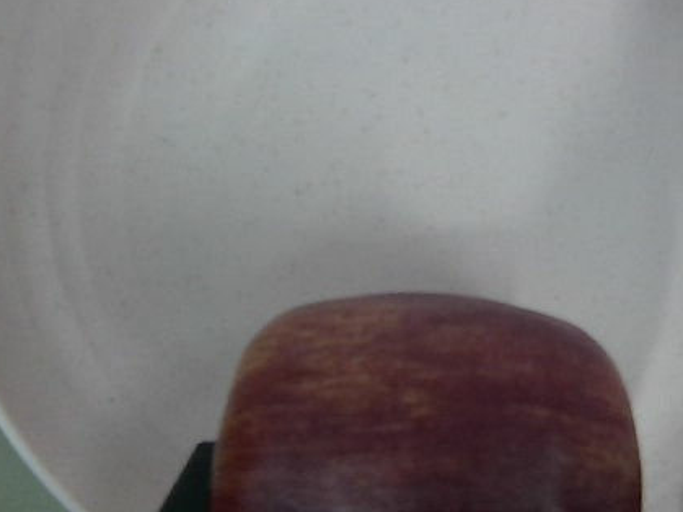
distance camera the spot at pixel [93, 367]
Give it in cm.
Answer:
17.1 cm.
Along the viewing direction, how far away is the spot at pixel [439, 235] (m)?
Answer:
0.161 m.
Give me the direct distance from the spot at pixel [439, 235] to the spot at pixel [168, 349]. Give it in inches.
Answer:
2.6 in.
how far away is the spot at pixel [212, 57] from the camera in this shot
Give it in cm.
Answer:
15.0 cm.
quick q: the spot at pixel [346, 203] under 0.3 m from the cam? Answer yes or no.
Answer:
Yes.
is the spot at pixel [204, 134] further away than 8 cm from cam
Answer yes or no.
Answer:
Yes.
